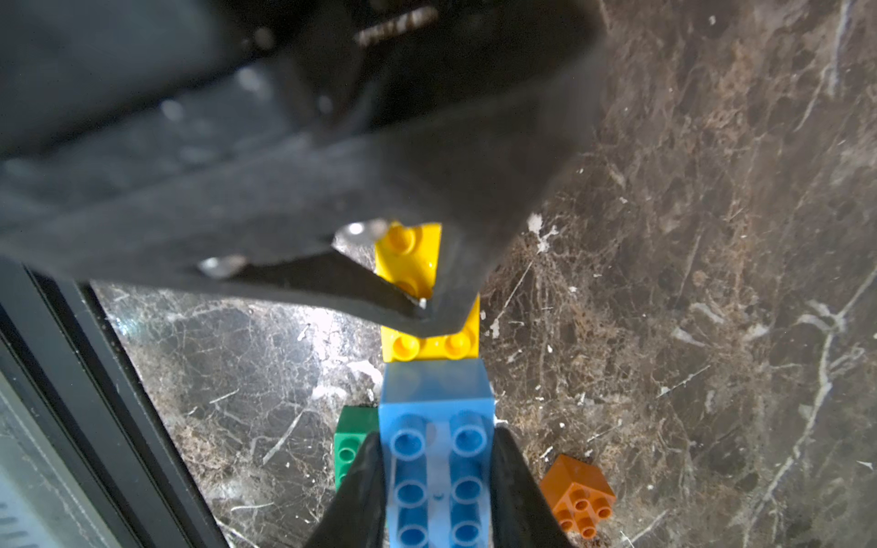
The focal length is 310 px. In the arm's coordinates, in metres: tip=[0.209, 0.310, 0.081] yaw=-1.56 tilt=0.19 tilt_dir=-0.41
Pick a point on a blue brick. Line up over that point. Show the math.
Blue brick: at (436, 408)
Spot straight below the gripper: (438, 449)
Offset right in the picture ≈ -0.002 m
Offset up in the picture ≈ 0.018 m
Picture right, in the arm's axes = (cos(yaw), sin(yaw)) = (cos(-1.56), sin(-1.56)) = (0.011, -1.000)
Picture up, in the arm's axes = (-sin(yaw), cos(yaw)) = (1.000, 0.011)
Move = offset right × picture right + offset up × picture up = -0.002 × (0.011, -1.000) + 0.018 × (1.000, 0.011) = (0.018, 0.002) m
New position = tip + move = (0.209, 0.310) + (0.018, 0.002) = (0.227, 0.312) m
Distance to move = √(0.018² + 0.002²) = 0.018 m
Lined up already (within 0.02 m)? 0.018 < 0.02, so yes
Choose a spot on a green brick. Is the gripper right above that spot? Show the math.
Green brick: at (357, 421)
Spot straight below the gripper: (438, 449)
Offset right in the picture ≈ -0.038 m
Offset up in the picture ≈ -0.044 m (measured in the arm's xy plane; from this camera angle, the point appears above the landing spot)
Picture right, in the arm's axes = (cos(yaw), sin(yaw)) = (cos(-1.56), sin(-1.56)) = (0.011, -1.000)
Picture up, in the arm's axes = (-sin(yaw), cos(yaw)) = (1.000, 0.011)
Move = offset right × picture right + offset up × picture up = -0.038 × (0.011, -1.000) + (-0.044) × (1.000, 0.011) = (-0.044, 0.038) m
New position = tip + move = (0.209, 0.310) + (-0.044, 0.038) = (0.165, 0.348) m
Distance to move = √((-0.044)² + 0.038²) = 0.058 m
Lined up (within 0.02 m)? 0.058 ≥ 0.02, so no
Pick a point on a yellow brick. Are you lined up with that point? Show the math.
Yellow brick: at (406, 252)
Spot straight below the gripper: (438, 449)
Offset right in the picture ≈ -0.009 m
Offset up in the picture ≈ 0.055 m
Picture right, in the arm's axes = (cos(yaw), sin(yaw)) = (cos(-1.56), sin(-1.56)) = (0.011, -1.000)
Picture up, in the arm's axes = (-sin(yaw), cos(yaw)) = (1.000, 0.011)
Move = offset right × picture right + offset up × picture up = -0.009 × (0.011, -1.000) + 0.055 × (1.000, 0.011) = (0.055, 0.010) m
New position = tip + move = (0.209, 0.310) + (0.055, 0.010) = (0.264, 0.320) m
Distance to move = √(0.055² + 0.010²) = 0.056 m
Lined up (within 0.02 m)? 0.056 ≥ 0.02, so no
